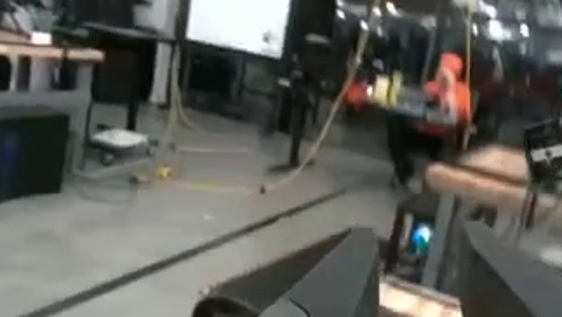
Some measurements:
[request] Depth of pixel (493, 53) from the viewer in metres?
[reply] 4.2 m
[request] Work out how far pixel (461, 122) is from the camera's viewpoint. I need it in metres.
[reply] 3.6 m
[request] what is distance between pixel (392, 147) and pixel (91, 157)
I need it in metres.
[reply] 2.2 m
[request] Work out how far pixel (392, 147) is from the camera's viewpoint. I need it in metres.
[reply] 4.2 m
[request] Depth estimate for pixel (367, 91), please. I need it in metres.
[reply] 3.9 m
